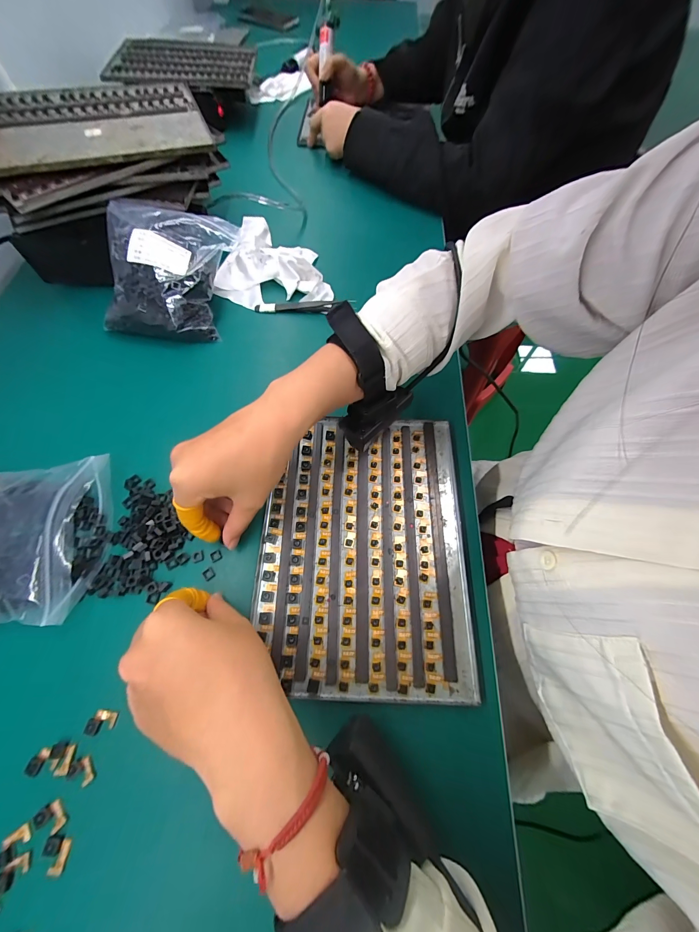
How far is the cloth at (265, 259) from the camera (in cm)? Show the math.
Edges: (213, 290), (332, 290)
True size ≈ 16.5 cm
Size in the image = 332 − 213 = 119 px
Focal length ≈ 320 px
Depth = focal length × true size ÷ size in the image = 320 × 16.5 ÷ 119 = 44.4 cm
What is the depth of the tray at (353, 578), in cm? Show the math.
Edges: (337, 419), (337, 701)
True size ≈ 25.8 cm
Size in the image = 701 − 419 = 282 px
Depth = focal length × true size ÷ size in the image = 320 × 25.8 ÷ 282 = 29.3 cm
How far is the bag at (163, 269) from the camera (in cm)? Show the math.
Edges: (166, 205), (166, 339)
True size ≈ 16.1 cm
Size in the image = 339 − 205 = 134 px
Depth = focal length × true size ÷ size in the image = 320 × 16.1 ÷ 134 = 38.4 cm
